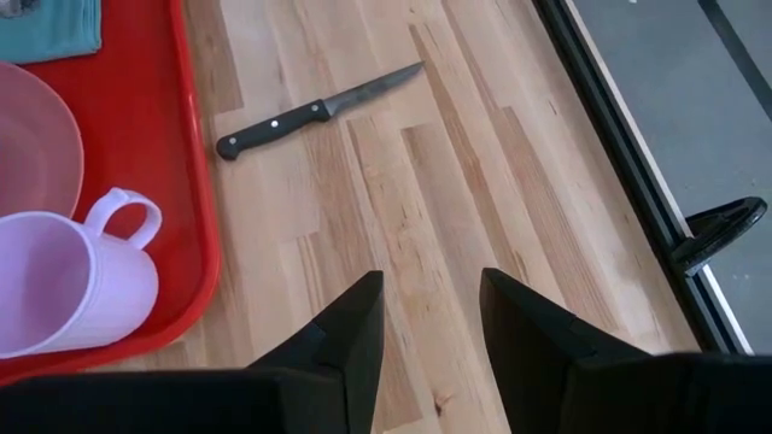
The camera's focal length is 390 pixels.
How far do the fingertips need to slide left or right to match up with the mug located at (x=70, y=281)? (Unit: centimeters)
left by 25 centimeters
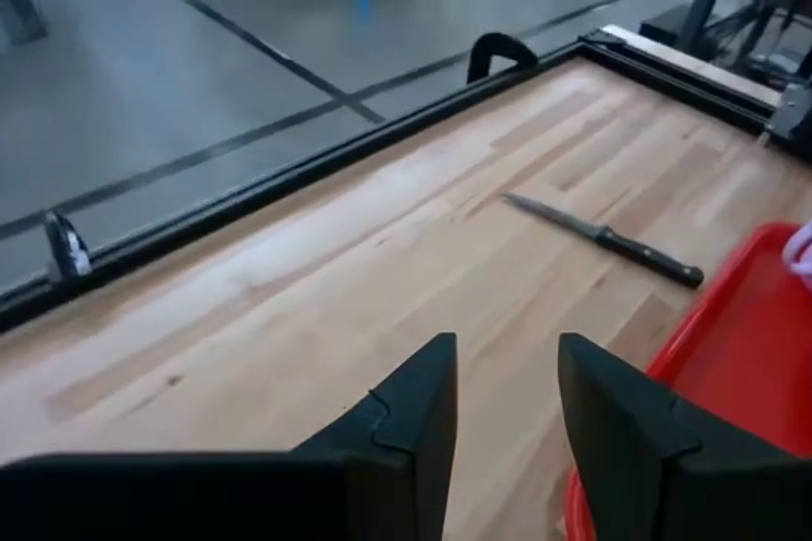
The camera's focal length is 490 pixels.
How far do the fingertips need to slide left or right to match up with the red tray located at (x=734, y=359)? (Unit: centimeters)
right by 21 centimeters
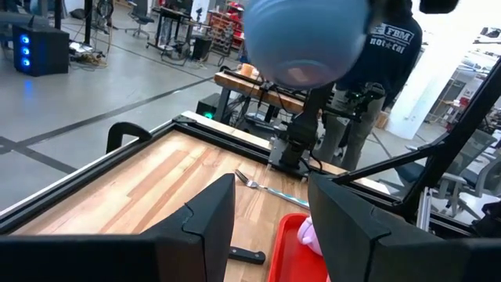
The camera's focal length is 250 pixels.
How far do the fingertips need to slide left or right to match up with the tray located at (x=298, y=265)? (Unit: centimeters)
right by 7 centimeters
